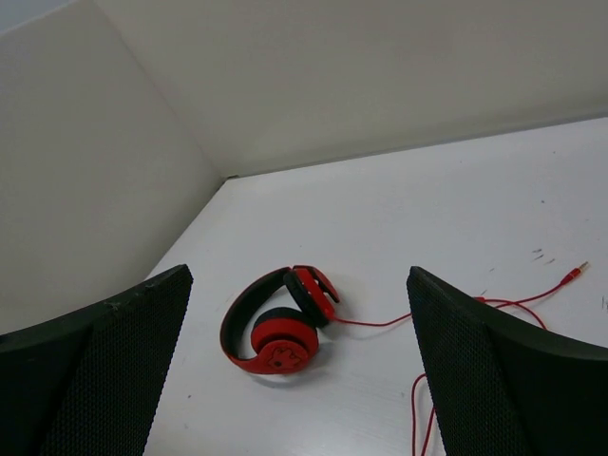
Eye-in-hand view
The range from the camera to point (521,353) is 69 mm.
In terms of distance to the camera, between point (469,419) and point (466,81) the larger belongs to point (466,81).
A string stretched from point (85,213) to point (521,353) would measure 941 mm.
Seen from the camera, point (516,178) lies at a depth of 568 mm.
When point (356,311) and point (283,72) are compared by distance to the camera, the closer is point (356,311).
